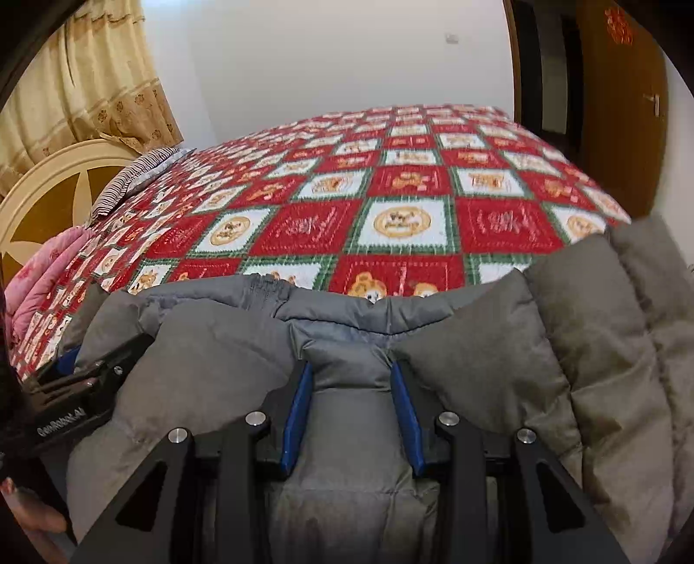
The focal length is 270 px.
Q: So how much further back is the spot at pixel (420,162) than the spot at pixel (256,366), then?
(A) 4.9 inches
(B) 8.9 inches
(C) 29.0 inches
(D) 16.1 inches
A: (B)
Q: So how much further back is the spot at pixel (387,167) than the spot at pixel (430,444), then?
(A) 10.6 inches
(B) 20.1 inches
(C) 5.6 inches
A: (A)
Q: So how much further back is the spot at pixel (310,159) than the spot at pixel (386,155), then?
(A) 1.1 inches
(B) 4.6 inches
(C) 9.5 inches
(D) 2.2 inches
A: (D)
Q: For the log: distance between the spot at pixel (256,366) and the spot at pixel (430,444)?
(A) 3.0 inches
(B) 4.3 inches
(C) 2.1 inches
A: (A)
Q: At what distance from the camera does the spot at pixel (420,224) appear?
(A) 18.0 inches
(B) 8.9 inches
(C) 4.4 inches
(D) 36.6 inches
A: (B)
